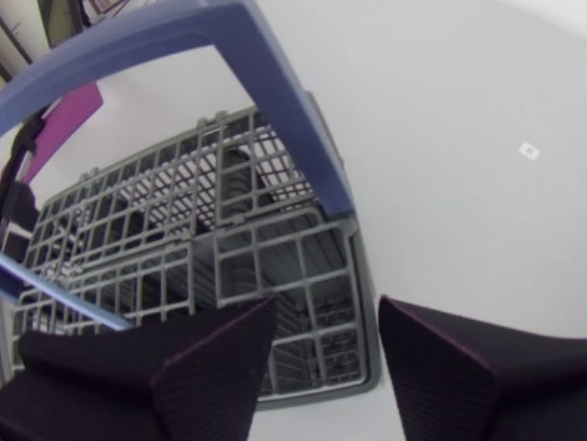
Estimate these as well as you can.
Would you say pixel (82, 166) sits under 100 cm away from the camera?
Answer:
Yep.
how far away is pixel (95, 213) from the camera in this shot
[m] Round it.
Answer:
0.20
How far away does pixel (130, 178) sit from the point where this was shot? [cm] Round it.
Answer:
21
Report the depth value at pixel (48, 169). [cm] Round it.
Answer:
49
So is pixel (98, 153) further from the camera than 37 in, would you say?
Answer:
Nope.
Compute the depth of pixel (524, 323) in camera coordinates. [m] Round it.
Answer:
0.18
